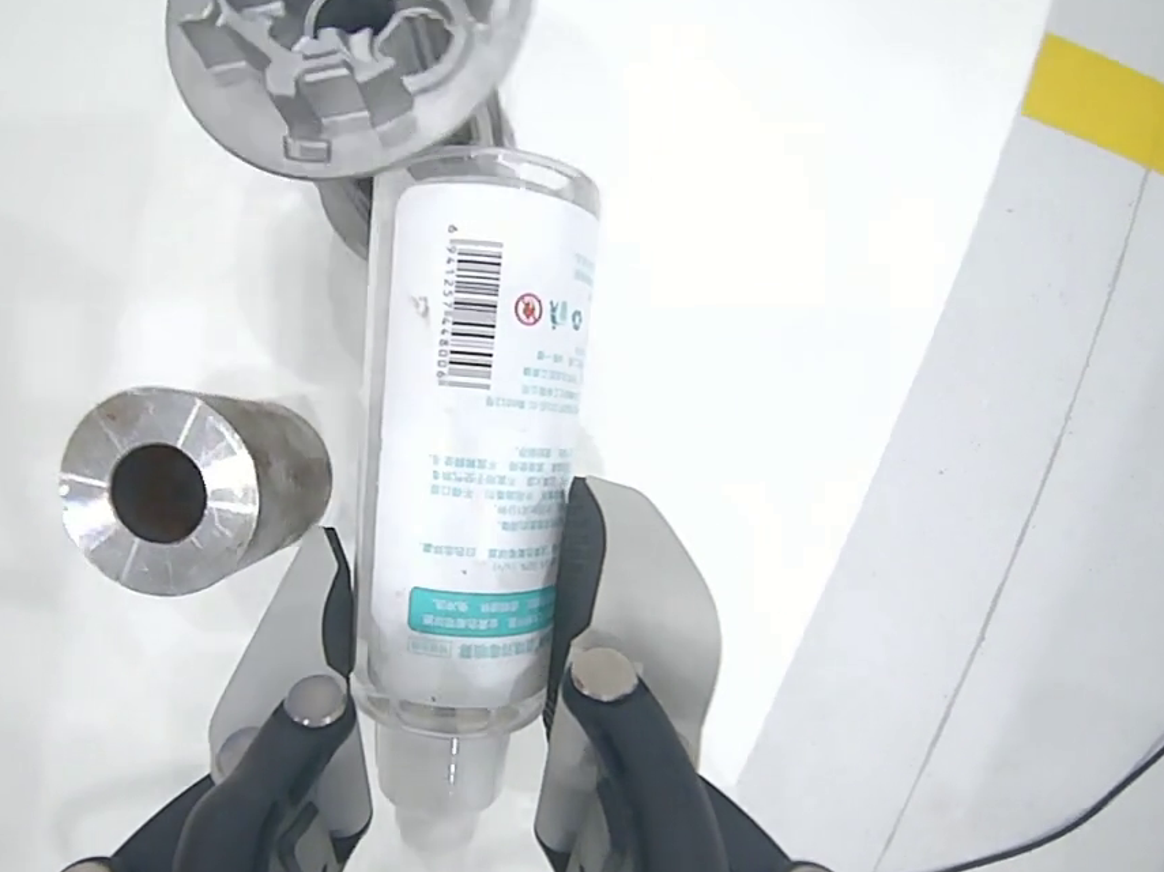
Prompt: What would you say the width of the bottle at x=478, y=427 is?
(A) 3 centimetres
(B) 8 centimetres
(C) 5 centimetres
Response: (A)

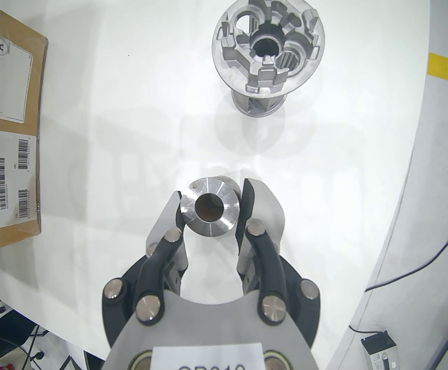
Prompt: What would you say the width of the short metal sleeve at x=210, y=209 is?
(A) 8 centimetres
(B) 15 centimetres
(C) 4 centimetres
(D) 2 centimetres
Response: (C)

